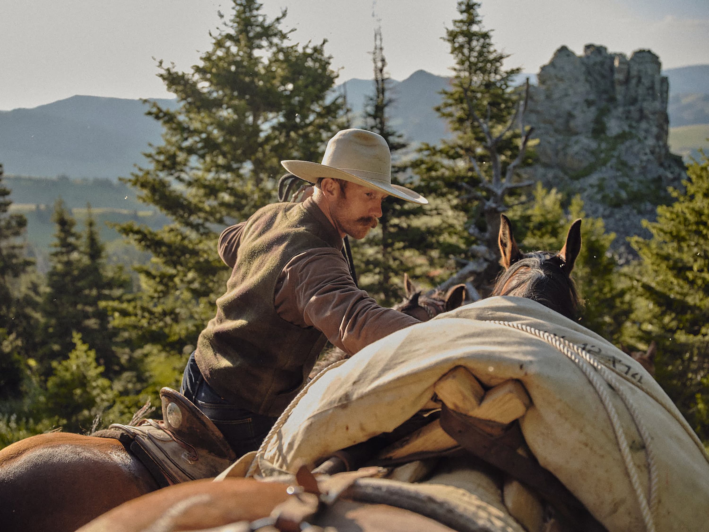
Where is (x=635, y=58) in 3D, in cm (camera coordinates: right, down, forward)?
(3547, -2619, 6119)

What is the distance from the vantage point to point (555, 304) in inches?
80.0

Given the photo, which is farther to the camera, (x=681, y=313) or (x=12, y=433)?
(x=681, y=313)

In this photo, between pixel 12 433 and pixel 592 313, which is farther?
pixel 592 313

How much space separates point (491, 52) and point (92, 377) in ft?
66.3

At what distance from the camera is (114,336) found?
73.5 feet

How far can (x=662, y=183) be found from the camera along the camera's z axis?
169ft

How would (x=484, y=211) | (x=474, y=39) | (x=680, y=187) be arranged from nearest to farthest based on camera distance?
(x=484, y=211) < (x=474, y=39) < (x=680, y=187)

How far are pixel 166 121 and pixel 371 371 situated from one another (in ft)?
50.1

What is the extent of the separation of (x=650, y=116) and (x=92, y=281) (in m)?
61.6

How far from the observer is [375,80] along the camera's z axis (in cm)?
1889

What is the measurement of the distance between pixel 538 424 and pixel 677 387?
1561 centimetres

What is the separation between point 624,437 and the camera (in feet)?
3.63

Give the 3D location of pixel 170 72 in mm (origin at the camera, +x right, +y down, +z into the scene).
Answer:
(-5644, -5905, 14828)

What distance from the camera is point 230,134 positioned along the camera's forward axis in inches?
587

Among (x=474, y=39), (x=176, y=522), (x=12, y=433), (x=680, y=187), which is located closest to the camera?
(x=176, y=522)

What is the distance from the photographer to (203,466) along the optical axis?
2.22m

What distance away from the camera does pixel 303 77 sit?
15445 millimetres

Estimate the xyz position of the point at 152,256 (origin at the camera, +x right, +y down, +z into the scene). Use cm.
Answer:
(-664, -31, 1595)

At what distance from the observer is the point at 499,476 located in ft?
3.93

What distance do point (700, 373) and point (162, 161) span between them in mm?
16759

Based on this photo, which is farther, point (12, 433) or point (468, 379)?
point (12, 433)

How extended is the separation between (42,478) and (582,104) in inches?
2641
